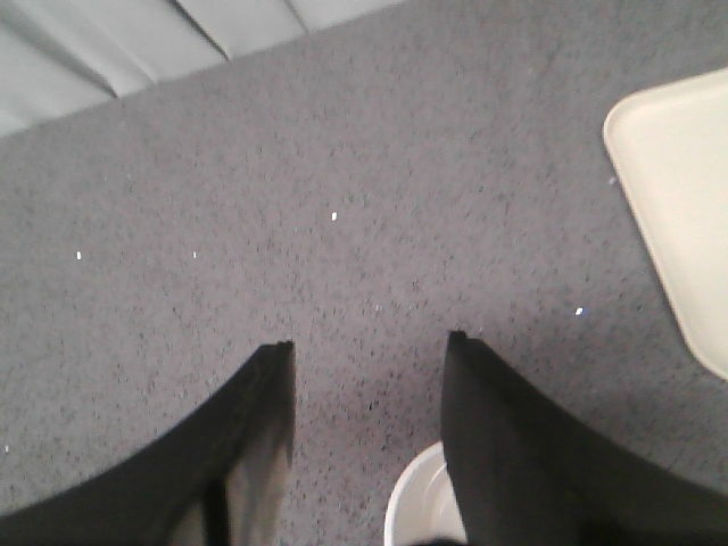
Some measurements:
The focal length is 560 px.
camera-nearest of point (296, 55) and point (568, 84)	point (568, 84)
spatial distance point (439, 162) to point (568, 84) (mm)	116
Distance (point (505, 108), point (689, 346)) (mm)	222
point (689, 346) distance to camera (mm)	342
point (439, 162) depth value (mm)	452
